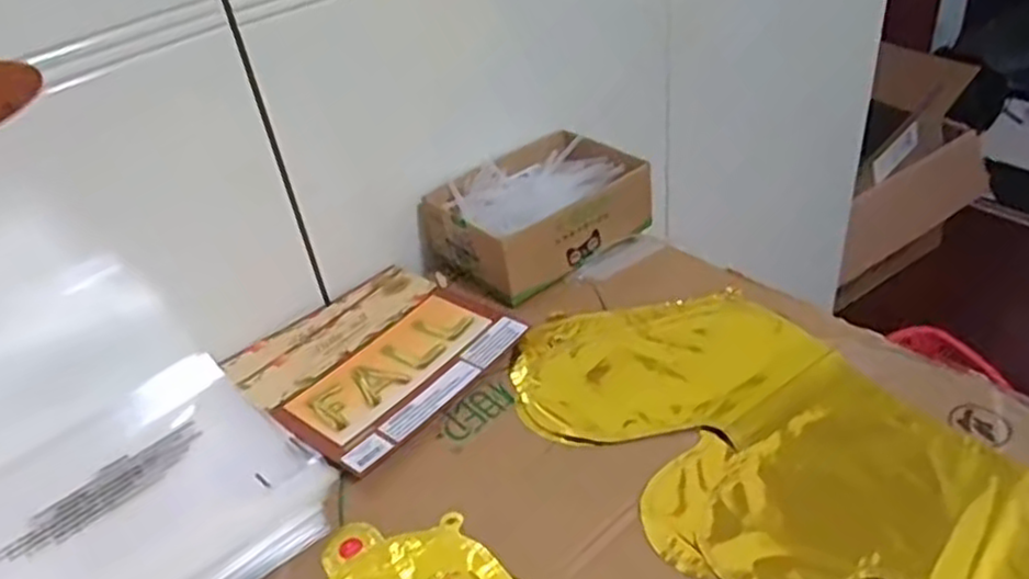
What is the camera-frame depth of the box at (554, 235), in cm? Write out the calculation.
Edges: (440, 263), (638, 157)
True size across the line of sight ≈ 21.3 cm
Size in the image = √((638 − 440)² + (263 − 157)²) = 225 px
Focal length ≈ 770 px
Distance from the camera = focal length × true size ÷ size in the image = 770 × 21.3 ÷ 225 = 72.9 cm
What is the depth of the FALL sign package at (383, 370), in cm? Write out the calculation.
Edges: (311, 447), (494, 302)
True size across the line of sight ≈ 18.8 cm
Size in the image = √((494 − 311)² + (447 − 302)²) = 233 px
Distance from the camera = focal length × true size ÷ size in the image = 770 × 18.8 ÷ 233 = 62.1 cm
